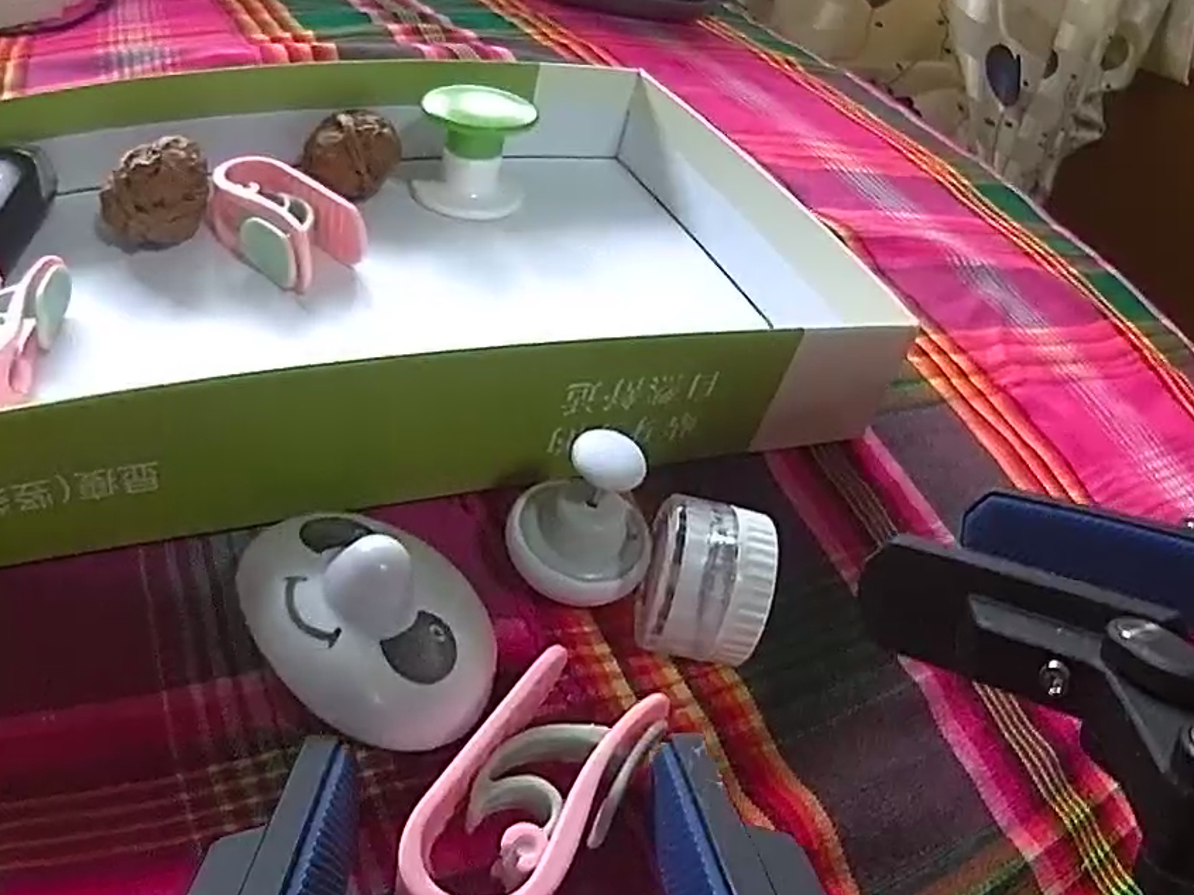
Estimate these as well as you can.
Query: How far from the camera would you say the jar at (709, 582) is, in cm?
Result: 13.6cm
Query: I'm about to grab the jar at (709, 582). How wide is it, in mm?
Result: 21mm
